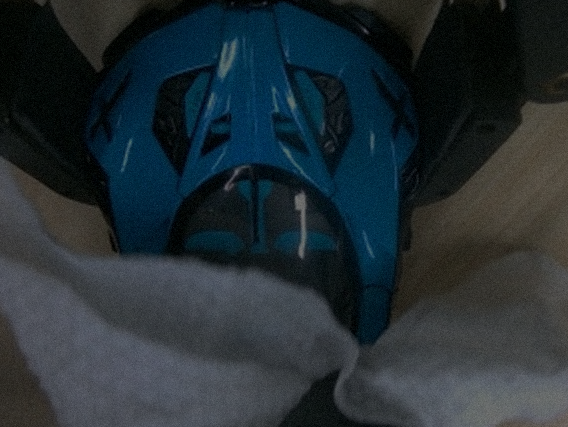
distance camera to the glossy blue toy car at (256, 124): 3 inches.
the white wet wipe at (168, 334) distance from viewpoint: 3 inches.
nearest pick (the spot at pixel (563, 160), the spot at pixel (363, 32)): The spot at pixel (363, 32).
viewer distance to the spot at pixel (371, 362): 4 inches.
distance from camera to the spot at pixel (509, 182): 4 inches.
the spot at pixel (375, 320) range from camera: 4 inches.
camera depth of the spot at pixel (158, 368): 3 inches.
